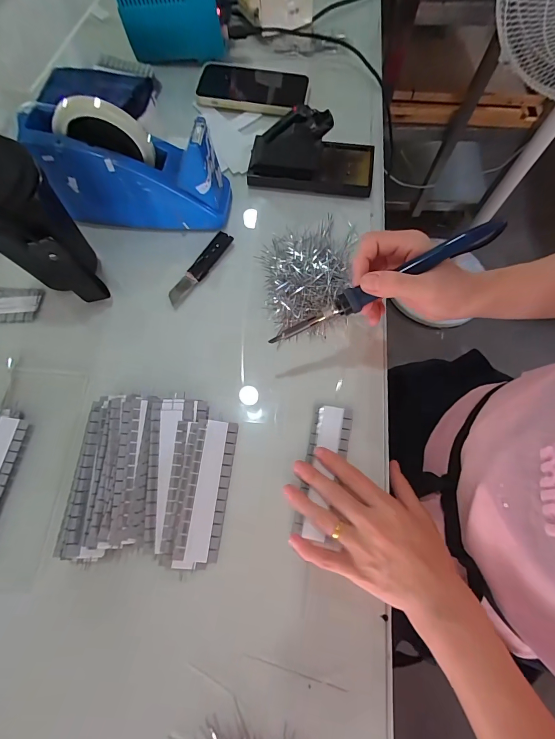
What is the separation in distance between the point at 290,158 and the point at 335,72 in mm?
220

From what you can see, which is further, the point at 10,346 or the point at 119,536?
the point at 10,346

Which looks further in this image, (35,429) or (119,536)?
(35,429)

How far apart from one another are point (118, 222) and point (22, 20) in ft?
0.911

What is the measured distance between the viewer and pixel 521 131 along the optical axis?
3.335 ft

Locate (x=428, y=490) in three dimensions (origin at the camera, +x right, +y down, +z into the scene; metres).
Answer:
(0.157, 0.125, 0.357)

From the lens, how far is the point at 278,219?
437mm

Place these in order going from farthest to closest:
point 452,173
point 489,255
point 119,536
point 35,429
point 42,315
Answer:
1. point 489,255
2. point 452,173
3. point 42,315
4. point 35,429
5. point 119,536

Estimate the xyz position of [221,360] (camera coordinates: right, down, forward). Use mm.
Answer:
(-60, -10, 372)

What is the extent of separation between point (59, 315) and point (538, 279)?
49.9 centimetres

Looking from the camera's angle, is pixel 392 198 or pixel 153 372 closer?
pixel 153 372

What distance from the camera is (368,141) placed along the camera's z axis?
486 mm

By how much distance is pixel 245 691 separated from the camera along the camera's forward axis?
0.919 feet

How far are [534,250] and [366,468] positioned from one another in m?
1.681

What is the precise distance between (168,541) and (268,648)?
0.404 feet

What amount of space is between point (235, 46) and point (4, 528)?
71.6 cm

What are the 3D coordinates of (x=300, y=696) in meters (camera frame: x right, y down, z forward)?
(0.019, 0.263, 0.277)

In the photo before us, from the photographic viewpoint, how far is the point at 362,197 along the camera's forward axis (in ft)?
1.462

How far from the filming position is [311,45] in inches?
20.80

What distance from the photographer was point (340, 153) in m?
0.457

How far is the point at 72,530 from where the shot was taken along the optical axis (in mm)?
299

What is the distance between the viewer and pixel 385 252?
301 mm

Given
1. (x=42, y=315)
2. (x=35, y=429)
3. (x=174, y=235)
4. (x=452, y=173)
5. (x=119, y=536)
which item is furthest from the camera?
(x=452, y=173)
